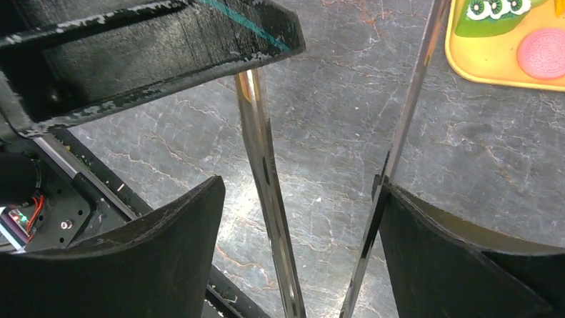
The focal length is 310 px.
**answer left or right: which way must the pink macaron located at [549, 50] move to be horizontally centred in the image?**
left

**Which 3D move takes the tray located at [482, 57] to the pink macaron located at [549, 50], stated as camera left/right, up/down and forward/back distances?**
right by 47 mm, up by 1 mm, back by 17 mm

